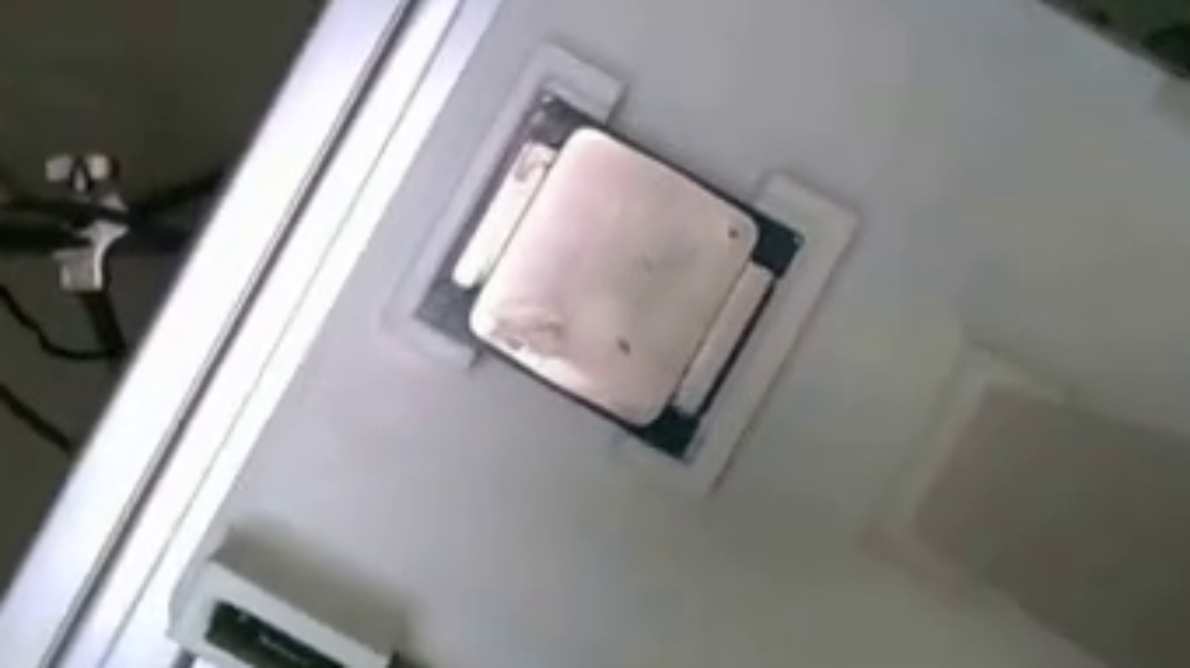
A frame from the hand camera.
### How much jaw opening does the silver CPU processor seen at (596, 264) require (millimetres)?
49mm

